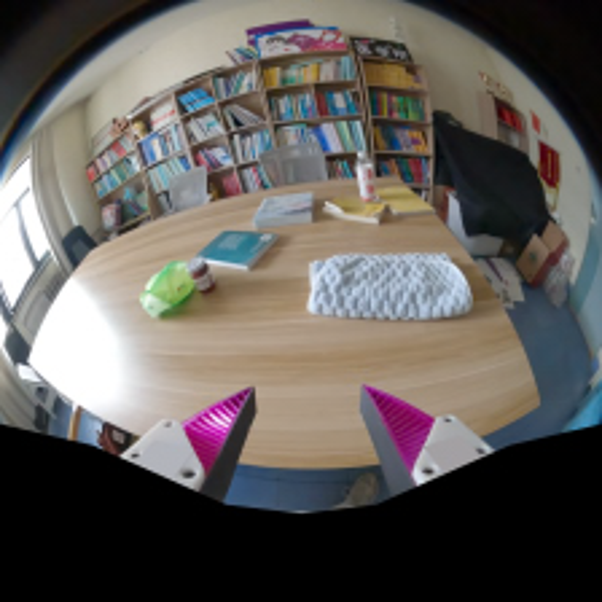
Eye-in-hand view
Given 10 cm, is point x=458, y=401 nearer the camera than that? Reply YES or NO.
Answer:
NO
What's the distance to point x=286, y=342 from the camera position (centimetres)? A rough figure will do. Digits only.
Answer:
45
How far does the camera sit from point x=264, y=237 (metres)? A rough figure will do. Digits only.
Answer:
0.73
